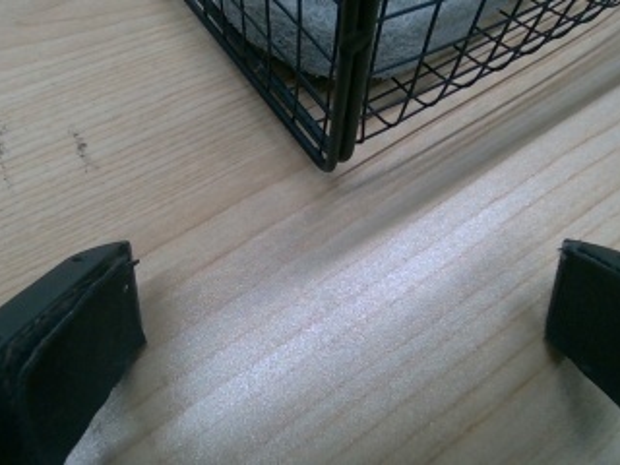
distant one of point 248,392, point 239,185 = point 239,185
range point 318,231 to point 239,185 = 1.0 inches
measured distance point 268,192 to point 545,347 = 3.1 inches
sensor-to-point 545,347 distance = 3.9 inches
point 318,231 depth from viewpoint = 4.4 inches
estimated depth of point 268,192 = 4.6 inches
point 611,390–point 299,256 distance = 2.7 inches
